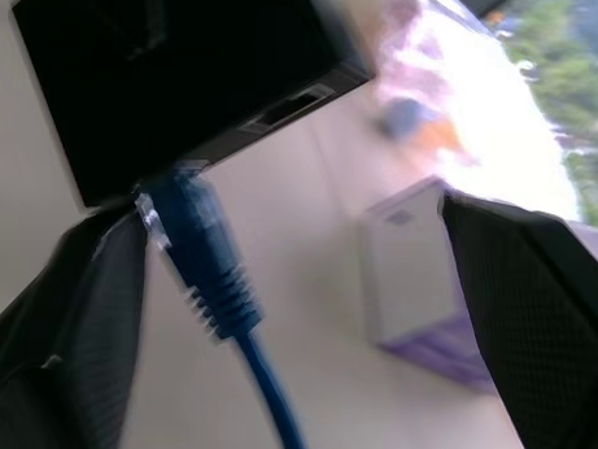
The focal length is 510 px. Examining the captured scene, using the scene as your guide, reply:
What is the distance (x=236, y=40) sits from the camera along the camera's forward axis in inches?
3.39

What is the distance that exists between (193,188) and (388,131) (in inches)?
15.35

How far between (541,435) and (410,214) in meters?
0.249

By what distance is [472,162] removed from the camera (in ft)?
1.239

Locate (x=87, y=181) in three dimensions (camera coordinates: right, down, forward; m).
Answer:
(-0.041, -0.008, 0.095)

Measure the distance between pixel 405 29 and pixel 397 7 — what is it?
0.069 ft

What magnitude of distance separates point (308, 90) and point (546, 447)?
0.208 ft

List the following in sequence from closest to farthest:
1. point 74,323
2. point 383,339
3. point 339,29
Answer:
point 74,323, point 339,29, point 383,339

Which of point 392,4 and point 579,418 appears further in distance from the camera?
point 392,4

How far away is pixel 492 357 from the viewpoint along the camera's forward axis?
8.8 cm

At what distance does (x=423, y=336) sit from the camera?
0.290 m

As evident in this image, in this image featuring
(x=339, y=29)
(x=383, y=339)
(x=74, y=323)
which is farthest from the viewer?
(x=383, y=339)

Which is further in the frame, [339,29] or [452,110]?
[452,110]

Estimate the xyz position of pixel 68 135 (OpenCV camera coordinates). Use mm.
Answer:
(-46, -18, 97)

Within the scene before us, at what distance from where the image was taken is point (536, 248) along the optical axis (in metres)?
0.075

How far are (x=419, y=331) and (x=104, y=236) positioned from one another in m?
0.233

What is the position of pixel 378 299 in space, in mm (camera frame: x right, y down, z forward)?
(47, 44, 315)

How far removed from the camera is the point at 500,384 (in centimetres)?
8.6

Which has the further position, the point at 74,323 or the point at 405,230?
the point at 405,230

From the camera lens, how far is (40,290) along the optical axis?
6.6 centimetres

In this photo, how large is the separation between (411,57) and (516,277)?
1.123ft

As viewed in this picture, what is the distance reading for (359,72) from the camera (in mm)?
90

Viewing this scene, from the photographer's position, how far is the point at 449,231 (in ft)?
0.346
